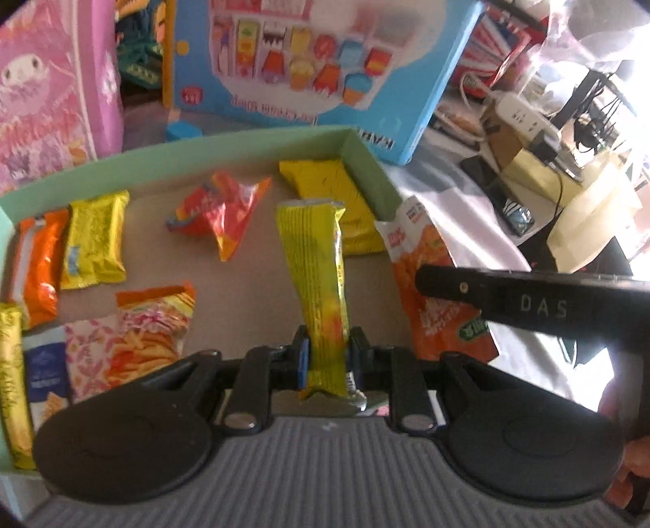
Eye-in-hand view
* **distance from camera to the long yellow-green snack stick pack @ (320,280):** 0.140 metres
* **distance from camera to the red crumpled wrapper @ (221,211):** 0.218 metres
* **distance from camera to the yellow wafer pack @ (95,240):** 0.194 metres
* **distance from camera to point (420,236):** 0.185 metres
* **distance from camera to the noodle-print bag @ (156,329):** 0.153 metres
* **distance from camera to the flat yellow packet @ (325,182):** 0.280 metres
